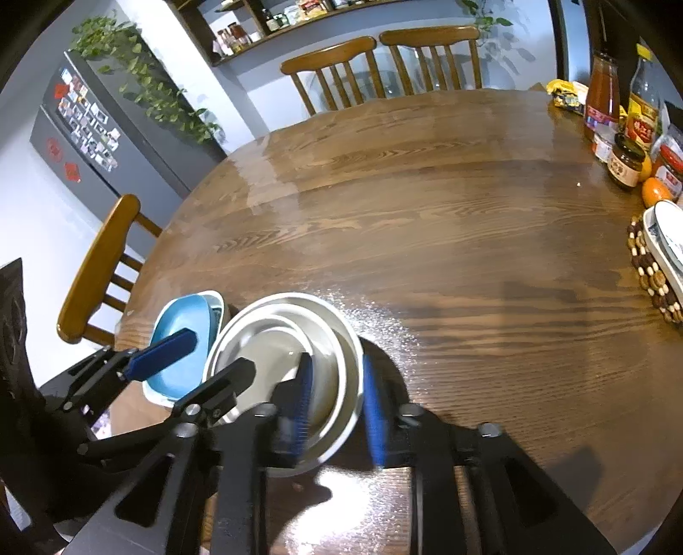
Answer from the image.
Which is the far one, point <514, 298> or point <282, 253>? Point <282, 253>.
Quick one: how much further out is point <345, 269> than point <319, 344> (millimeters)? 101 mm.
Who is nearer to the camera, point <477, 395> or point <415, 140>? Point <477, 395>.
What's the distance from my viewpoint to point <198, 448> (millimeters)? 65 mm.
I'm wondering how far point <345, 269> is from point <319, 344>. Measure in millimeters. 119 mm.
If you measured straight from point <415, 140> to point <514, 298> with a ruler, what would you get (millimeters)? 301 mm.
